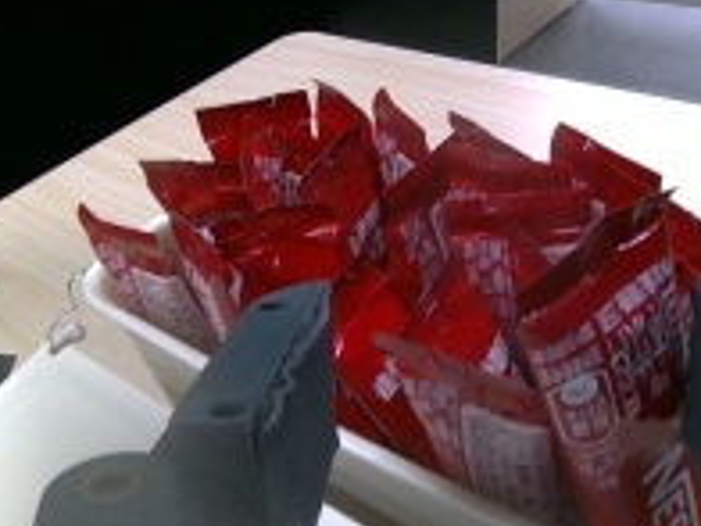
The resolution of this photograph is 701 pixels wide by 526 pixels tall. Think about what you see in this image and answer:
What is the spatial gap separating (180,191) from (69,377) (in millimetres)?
51

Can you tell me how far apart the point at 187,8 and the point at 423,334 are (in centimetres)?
122.5

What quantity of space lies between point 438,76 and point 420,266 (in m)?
0.425

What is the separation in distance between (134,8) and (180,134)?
2.415 feet

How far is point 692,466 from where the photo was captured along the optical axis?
0.111 m

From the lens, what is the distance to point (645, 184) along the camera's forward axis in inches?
5.28

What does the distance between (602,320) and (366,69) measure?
1.680 ft

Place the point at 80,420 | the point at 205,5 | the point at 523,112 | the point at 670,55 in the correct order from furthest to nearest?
the point at 670,55, the point at 205,5, the point at 523,112, the point at 80,420

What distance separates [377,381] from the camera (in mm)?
145

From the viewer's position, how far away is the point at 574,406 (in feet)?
0.325

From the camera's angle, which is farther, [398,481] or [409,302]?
[409,302]

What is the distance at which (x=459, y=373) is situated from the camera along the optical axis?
0.114 m

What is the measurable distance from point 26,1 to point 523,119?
0.880m

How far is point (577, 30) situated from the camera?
6.946 feet

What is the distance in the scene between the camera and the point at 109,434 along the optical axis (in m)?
0.175

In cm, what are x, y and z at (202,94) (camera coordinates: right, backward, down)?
(-10.9, -60.9, -12.6)

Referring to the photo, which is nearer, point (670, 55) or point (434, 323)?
point (434, 323)

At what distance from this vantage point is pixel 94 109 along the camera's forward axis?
1234 millimetres

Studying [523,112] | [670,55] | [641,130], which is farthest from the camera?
[670,55]

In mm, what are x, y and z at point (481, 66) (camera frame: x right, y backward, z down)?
(94, -551, -140)

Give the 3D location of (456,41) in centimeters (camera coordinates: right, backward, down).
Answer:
(20.5, -148.6, -42.3)

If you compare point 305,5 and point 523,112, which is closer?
point 523,112

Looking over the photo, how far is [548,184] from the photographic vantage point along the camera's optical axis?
0.145 m
